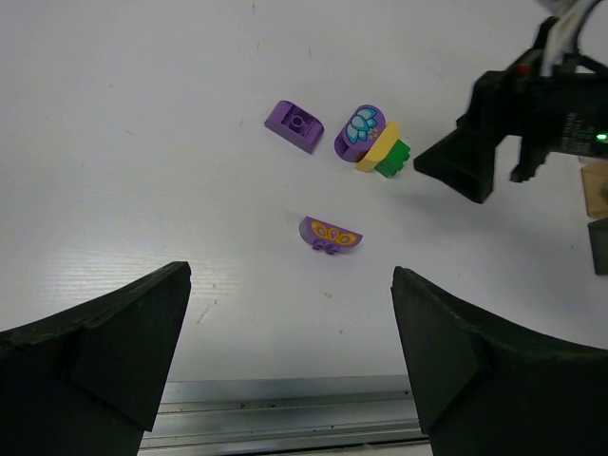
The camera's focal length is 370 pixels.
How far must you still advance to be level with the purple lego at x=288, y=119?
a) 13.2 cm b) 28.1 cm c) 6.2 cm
b

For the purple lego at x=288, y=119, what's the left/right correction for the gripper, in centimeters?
1.4 cm left.

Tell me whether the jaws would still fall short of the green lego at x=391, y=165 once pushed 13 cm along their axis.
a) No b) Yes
b

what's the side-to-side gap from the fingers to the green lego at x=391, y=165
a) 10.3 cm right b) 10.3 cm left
a

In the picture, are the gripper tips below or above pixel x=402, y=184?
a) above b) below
b

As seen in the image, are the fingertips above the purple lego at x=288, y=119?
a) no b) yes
a

